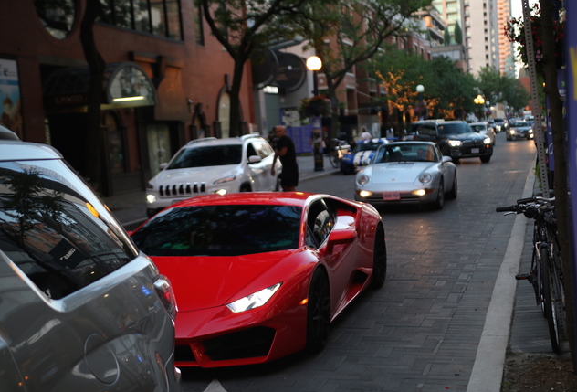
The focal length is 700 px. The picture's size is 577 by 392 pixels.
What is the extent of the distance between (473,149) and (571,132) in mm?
26921

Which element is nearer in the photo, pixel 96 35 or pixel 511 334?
pixel 511 334

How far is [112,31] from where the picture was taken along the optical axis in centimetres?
2359

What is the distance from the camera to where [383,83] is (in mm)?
58527

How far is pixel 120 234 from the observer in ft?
8.76

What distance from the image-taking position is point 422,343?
18.9ft

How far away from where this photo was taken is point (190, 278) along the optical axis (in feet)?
17.4

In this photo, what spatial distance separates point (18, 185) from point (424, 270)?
23.1 feet

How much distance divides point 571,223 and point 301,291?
2.21 m

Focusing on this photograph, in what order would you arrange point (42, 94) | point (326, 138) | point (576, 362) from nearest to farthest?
point (576, 362)
point (42, 94)
point (326, 138)

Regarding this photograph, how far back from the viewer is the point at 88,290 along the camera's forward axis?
2182mm

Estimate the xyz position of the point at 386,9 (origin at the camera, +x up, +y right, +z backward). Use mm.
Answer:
(9825, 5177, -36718)

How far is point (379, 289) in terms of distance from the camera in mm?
7810

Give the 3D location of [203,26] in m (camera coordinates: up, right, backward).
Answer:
(7.44, -3.76, -30.67)

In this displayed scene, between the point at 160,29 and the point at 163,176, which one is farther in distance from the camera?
the point at 160,29

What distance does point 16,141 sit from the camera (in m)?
2.52

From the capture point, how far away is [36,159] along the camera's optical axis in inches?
95.6

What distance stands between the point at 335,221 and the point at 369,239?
57 centimetres

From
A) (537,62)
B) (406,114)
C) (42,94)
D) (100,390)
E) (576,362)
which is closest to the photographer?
(100,390)

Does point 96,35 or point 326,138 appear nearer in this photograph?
point 96,35

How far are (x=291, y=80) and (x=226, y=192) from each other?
89.4ft

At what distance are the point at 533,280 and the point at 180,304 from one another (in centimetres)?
291

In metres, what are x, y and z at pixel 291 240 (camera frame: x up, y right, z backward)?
(-0.38, 0.03, -5.87)
